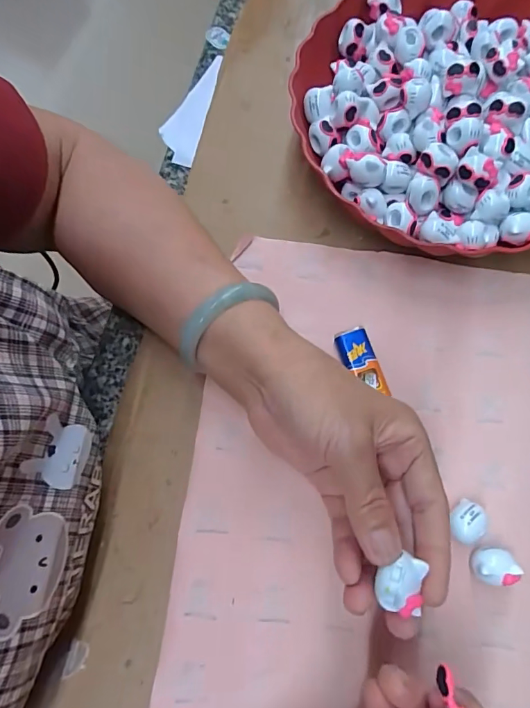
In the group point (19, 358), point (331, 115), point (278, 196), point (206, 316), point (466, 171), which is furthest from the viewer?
point (278, 196)

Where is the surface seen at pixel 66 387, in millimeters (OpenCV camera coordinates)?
(-100, 16, 230)

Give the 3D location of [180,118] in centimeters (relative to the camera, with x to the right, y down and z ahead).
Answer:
(-6.9, -19.9, 35.8)

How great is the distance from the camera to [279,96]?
34.6cm

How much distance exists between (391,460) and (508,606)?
5.22 inches

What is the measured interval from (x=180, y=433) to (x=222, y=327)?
9.3 cm

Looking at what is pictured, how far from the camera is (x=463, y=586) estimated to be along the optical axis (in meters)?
0.250

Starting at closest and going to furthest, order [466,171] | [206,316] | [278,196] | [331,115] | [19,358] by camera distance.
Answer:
[19,358] < [206,316] < [466,171] < [331,115] < [278,196]

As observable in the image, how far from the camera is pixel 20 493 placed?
0.683 ft

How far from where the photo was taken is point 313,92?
0.302 meters

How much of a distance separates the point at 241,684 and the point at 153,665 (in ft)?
0.170

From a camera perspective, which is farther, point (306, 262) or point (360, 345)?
point (306, 262)

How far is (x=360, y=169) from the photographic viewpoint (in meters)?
0.273

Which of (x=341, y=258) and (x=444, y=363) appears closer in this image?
(x=444, y=363)

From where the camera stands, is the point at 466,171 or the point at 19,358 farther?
the point at 466,171

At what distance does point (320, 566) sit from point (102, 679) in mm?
137

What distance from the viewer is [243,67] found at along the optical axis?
37.0cm

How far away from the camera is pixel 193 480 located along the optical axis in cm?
27.7

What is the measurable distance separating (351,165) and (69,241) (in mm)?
193

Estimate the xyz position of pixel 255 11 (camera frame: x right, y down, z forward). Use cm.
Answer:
(-0.6, -32.5, 39.1)

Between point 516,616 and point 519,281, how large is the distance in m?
0.222

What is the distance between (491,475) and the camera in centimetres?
26.2

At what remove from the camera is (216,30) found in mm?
383
